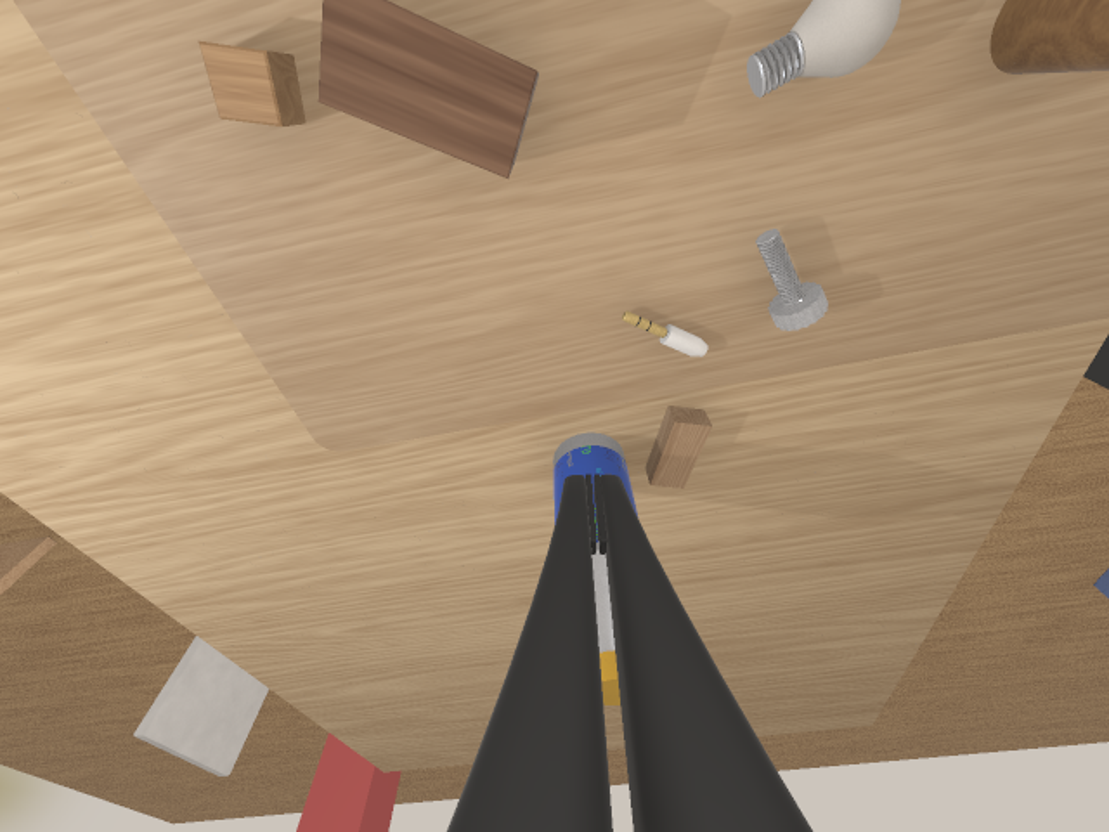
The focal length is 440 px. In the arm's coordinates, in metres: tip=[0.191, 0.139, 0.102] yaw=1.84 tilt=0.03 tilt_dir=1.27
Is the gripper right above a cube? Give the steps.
Cube: at (253, 85)
Going straight down, the gripper lands at: (565, 267)
Gap right in the image ≈ -0.130 m
Gap up in the image ≈ 0.086 m
Image right, in the arm's axes = (cos(yaw), sin(yaw)) = (cos(1.84), sin(1.84)) = (-0.266, 0.964)
Image up, in the arm's axes = (-sin(yaw), cos(yaw)) = (-0.964, -0.266)
Move = gap right * image right + gap up * image up = -0.130 * (-0.266, 0.964) + 0.086 * (-0.964, -0.266) = (-0.048, -0.148) m
Target = tip + move = (0.191, 0.139) + (-0.048, -0.148) = (0.143, -0.009) m
Length of the move = sqrt((-0.048)^2 + (-0.148)^2) = 0.156 m
Lined up (within 0.02 m)? 0.156 >= 0.02, so no
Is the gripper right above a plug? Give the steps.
Plug: at (669, 335)
Going straight down, the gripper lands at: (565, 267)
Gap right in the image ≈ 0.064 m
Gap up in the image ≈ -0.037 m
Image right, in the arm's axes = (cos(yaw), sin(yaw)) = (cos(1.84), sin(1.84)) = (-0.266, 0.964)
Image up, in the arm's axes = (-sin(yaw), cos(yaw)) = (-0.964, -0.266)
Move = gap right * image right + gap up * image up = 0.064 * (-0.266, 0.964) + (-0.037) * (-0.964, -0.266) = (0.019, 0.072) m
Target = tip + move = (0.191, 0.139) + (0.019, 0.072) = (0.210, 0.211) m
Length of the move = sqrt(0.019^2 + 0.072^2) = 0.074 m
Lined up (within 0.02 m)? 0.074 >= 0.02, so no
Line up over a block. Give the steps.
Block: at (423, 82)
Going straight down, the gripper lands at: (565, 267)
Gap right in the image ≈ -0.053 m
Gap up in the image ≈ 0.085 m
Image right, in the arm's axes = (cos(yaw), sin(yaw)) = (cos(1.84), sin(1.84)) = (-0.266, 0.964)
Image up, in the arm's axes = (-sin(yaw), cos(yaw)) = (-0.964, -0.266)
Move = gap right * image right + gap up * image up = -0.053 * (-0.266, 0.964) + 0.085 * (-0.964, -0.266) = (-0.068, -0.074) m
Target = tip + move = (0.191, 0.139) + (-0.068, -0.074) = (0.123, 0.065) m
Length of the move = sqrt((-0.068)^2 + (-0.074)^2) = 0.100 m
Lined up already (within 0.02 m)? 0.100 >= 0.02, so no
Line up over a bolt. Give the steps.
Bolt: at (792, 297)
Going straight down, the gripper lands at: (565, 267)
Gap right in the image ≈ 0.128 m
Gap up in the image ≈ -0.013 m
Image right, in the arm's axes = (cos(yaw), sin(yaw)) = (cos(1.84), sin(1.84)) = (-0.266, 0.964)
Image up, in the arm's axes = (-sin(yaw), cos(yaw)) = (-0.964, -0.266)
Move = gap right * image right + gap up * image up = 0.128 * (-0.266, 0.964) + (-0.013) * (-0.964, -0.266) = (-0.022, 0.127) m
Target = tip + move = (0.191, 0.139) + (-0.022, 0.127) = (0.169, 0.266) m
Length of the move = sqrt((-0.022)^2 + 0.127^2) = 0.129 m
Lined up already (within 0.02 m)? 0.129 >= 0.02, so no
